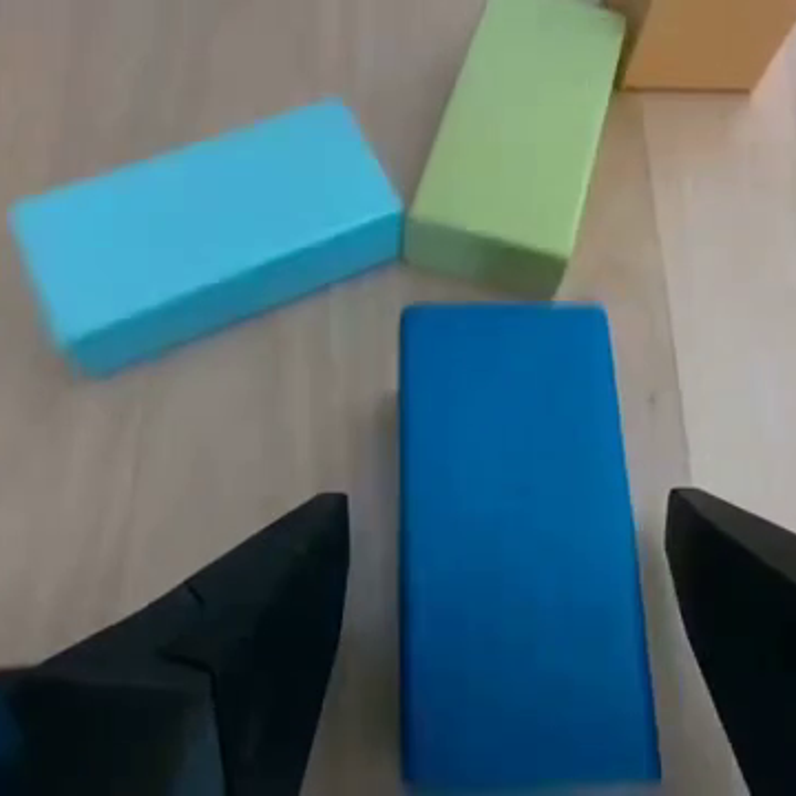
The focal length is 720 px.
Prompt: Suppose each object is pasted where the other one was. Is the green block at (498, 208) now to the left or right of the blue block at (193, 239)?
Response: left

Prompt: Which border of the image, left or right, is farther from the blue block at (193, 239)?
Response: right

